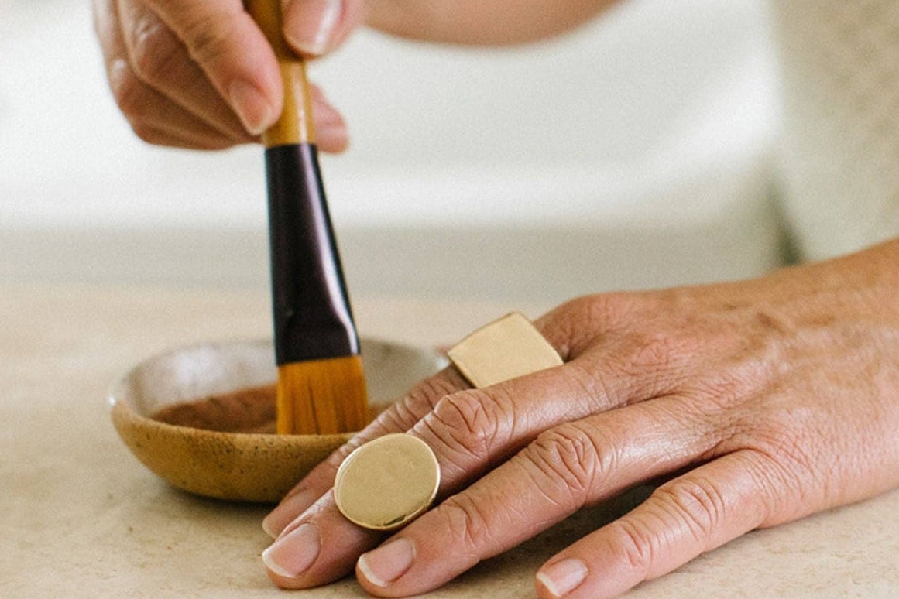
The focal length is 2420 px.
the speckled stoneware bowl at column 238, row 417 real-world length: 68 millimeters.
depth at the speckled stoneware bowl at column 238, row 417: 509 millimeters.
